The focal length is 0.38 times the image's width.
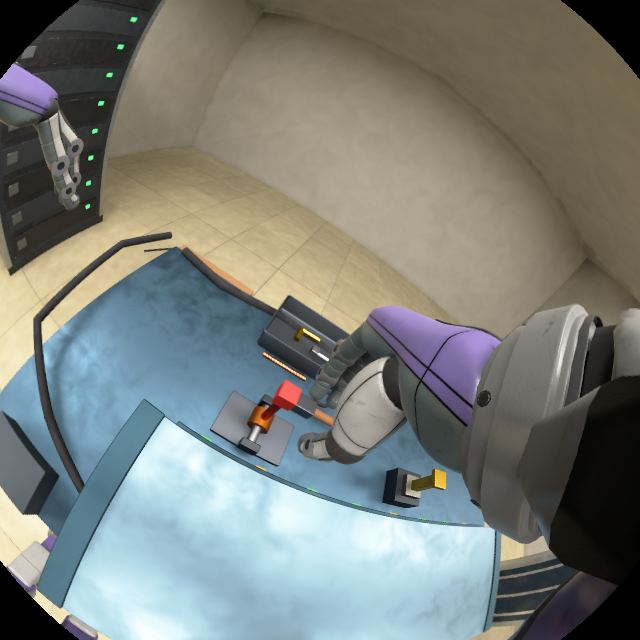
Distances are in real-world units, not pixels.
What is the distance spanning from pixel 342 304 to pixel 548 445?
101.11 inches

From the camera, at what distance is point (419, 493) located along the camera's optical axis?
1.459 feet

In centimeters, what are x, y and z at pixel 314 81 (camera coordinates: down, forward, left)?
(-392.3, 258.1, 9.0)

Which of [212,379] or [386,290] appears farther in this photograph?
[386,290]

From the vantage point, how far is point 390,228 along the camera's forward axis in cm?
387.4

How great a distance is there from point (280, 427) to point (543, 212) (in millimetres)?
5171

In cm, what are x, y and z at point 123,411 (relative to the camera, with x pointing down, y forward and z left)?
(16.6, 31.3, 35.7)

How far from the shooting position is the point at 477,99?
1906 mm

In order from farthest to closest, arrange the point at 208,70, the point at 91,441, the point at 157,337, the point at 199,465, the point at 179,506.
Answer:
the point at 208,70 → the point at 157,337 → the point at 91,441 → the point at 199,465 → the point at 179,506

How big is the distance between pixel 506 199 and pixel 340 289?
3421mm

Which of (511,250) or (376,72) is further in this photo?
(511,250)

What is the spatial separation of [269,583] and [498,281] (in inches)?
203.43

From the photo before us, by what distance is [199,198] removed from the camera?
98.29 inches

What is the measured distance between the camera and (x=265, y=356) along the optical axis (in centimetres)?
56.3

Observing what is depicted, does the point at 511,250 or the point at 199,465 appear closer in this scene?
the point at 199,465

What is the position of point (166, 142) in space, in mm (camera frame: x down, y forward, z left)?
(-3256, 2933, 2816)

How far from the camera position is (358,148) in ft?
10.475

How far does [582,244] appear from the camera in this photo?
254.5 cm

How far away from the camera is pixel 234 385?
0.481 m

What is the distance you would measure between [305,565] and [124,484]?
20.4 cm

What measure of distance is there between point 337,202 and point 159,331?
4.023 meters

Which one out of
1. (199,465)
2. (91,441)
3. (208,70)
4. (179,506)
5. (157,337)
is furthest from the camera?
(208,70)

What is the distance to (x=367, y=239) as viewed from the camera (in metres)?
4.106
